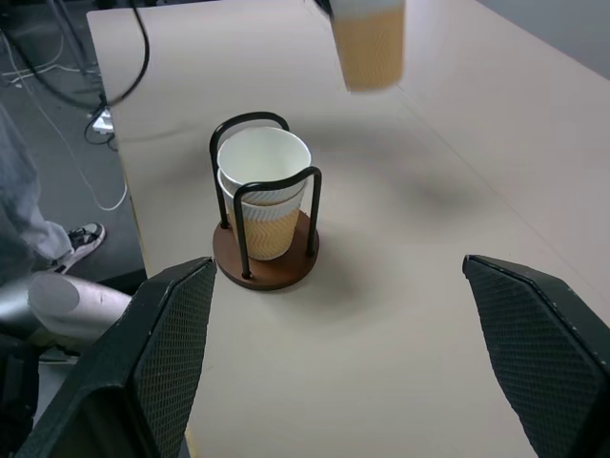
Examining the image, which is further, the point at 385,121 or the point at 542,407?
the point at 385,121

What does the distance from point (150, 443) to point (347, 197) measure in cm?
36.6

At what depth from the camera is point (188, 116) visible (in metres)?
0.48

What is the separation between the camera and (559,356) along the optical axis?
0.07m

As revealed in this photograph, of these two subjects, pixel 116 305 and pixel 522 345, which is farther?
pixel 116 305

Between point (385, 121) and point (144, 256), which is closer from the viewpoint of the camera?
point (144, 256)

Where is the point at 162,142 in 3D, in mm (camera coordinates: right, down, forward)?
(-168, -106, 451)

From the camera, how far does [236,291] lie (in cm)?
33.5

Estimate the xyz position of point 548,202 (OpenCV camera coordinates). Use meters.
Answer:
(0.290, -0.033, 0.436)

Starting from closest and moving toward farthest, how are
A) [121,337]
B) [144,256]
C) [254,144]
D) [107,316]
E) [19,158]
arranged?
[121,337] → [254,144] → [144,256] → [107,316] → [19,158]

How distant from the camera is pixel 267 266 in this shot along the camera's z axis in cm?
34.2

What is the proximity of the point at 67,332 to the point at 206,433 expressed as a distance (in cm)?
23.2

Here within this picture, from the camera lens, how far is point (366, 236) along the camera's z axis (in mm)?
384

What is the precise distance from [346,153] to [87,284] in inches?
13.53

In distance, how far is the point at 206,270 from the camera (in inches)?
3.70

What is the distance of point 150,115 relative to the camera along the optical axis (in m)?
0.48

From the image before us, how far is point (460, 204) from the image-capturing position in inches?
16.69

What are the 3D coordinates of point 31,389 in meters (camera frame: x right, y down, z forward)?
(-0.266, 0.157, 0.366)

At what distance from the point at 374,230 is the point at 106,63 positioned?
0.46m

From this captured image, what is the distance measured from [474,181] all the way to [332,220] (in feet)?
0.62

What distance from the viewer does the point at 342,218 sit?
39.6 cm

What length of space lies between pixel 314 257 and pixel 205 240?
107mm

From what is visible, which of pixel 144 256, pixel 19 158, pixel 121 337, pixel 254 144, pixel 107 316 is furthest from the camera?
pixel 19 158
